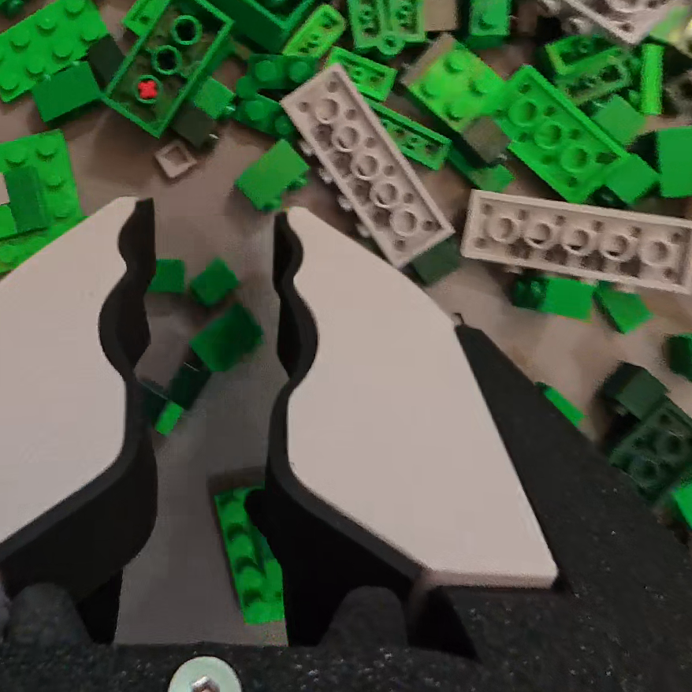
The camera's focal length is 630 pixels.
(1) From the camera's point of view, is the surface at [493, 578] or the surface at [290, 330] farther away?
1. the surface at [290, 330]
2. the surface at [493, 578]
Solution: 1. the surface at [290, 330]
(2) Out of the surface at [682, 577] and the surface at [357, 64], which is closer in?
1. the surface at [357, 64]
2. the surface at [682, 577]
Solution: 2. the surface at [682, 577]
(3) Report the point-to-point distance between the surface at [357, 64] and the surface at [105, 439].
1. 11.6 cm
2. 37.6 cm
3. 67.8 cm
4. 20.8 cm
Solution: 1. 11.6 cm
